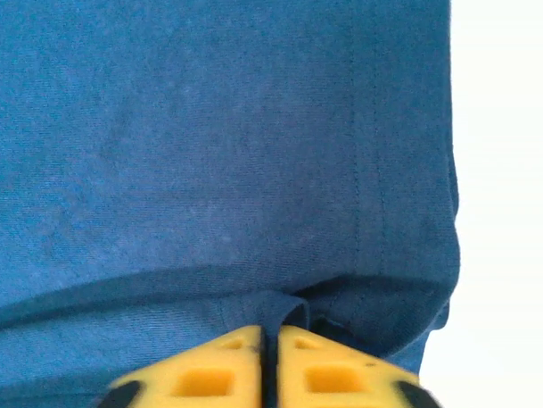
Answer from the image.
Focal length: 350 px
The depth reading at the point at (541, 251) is 10.0 cm.
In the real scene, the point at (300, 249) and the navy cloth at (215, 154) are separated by 3.9 cm, point to point.
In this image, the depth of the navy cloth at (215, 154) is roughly 10.7 cm.
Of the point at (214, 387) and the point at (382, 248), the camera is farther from the point at (382, 248).
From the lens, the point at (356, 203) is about 10.1 cm away.
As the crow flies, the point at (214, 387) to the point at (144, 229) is 5.8 cm.
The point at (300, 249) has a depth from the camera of 10.4 cm.
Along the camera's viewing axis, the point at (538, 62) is 9.2 cm out.
